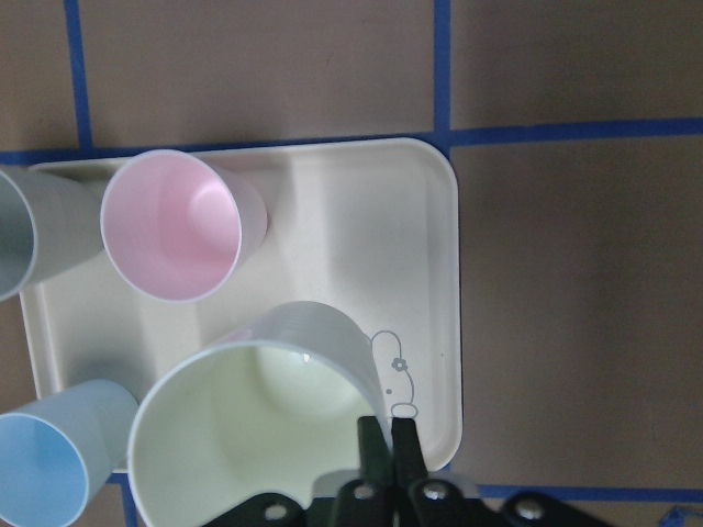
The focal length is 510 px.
Please determine whether point (642, 127) is closer to the camera than point (116, 186).
(A) No
(B) Yes

(A)

Please determine whether point (64, 200) is closer to the camera than point (319, 459).
(A) Yes
(B) No

(B)

Please determine whether point (169, 463) is closer to the camera than point (510, 154).
(A) Yes
(B) No

(A)

